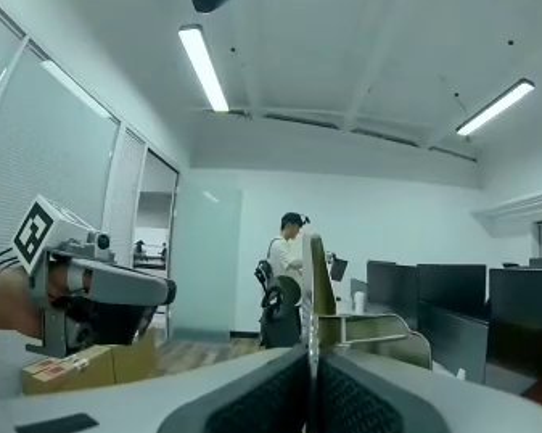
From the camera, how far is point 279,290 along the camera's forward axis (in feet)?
3.447

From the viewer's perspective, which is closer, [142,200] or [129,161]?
[129,161]

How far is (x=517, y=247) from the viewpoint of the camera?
2.698m

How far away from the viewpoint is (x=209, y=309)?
3.244 metres

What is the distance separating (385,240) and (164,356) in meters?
3.292

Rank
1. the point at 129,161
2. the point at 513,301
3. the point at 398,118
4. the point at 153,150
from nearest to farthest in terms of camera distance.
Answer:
the point at 513,301, the point at 129,161, the point at 153,150, the point at 398,118

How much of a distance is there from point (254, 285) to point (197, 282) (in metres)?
0.811

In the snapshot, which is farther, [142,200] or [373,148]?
[373,148]

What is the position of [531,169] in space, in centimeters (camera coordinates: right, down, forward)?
(376.9, -74.4, 234.4)

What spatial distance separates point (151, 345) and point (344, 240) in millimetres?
2719

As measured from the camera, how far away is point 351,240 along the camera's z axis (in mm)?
3342

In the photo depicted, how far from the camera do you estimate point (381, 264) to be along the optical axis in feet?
4.250

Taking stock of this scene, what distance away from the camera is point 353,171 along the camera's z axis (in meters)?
3.582

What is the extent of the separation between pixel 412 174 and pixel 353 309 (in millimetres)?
2704

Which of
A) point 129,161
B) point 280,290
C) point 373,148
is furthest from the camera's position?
point 373,148

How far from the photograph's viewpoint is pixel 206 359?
2562mm

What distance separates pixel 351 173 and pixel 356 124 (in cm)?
87.2

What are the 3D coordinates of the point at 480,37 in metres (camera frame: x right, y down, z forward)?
(2.076, -1.911, 1.632)

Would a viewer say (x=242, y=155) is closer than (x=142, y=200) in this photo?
No

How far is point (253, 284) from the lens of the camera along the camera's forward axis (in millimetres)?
3308

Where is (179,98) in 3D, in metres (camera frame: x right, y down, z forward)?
(-1.300, -1.621, 3.179)

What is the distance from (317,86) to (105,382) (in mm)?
4010

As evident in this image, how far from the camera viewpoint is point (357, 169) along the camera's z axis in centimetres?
358.6
